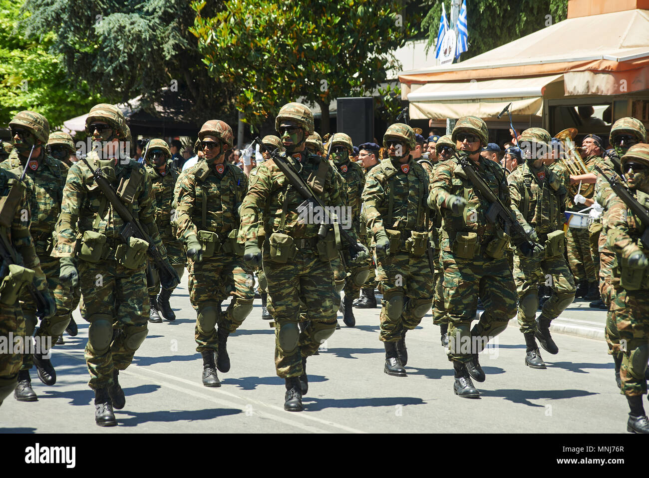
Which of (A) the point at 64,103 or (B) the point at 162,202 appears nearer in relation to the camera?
(B) the point at 162,202

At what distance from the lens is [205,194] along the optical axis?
6863mm

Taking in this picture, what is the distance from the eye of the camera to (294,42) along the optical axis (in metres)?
17.9

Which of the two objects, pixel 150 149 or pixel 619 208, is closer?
pixel 619 208

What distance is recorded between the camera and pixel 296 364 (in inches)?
234

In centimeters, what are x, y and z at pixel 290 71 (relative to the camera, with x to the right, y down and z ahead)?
(-84, -418, 1869)

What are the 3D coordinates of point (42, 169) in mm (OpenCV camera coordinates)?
(-2594, -639, 6891)

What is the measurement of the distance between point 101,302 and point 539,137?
457 cm

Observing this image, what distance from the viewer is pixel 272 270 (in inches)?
237

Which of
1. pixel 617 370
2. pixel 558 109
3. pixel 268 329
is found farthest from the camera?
pixel 558 109

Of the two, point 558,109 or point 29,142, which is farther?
point 558,109

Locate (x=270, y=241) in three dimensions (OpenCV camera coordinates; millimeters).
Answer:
(-423, 20, 5906)

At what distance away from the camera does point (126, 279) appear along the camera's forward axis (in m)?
5.68

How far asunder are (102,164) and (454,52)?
9.70m

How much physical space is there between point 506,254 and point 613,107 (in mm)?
6710

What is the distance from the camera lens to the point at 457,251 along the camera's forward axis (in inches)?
256

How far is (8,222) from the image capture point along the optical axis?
473cm

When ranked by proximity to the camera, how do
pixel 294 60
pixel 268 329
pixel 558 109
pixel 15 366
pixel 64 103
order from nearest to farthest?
pixel 15 366, pixel 268 329, pixel 558 109, pixel 294 60, pixel 64 103

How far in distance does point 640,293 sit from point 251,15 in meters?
14.4

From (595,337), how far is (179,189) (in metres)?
5.44

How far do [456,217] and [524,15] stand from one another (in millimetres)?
13864

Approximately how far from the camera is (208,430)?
17.8ft

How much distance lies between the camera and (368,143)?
36.7 ft
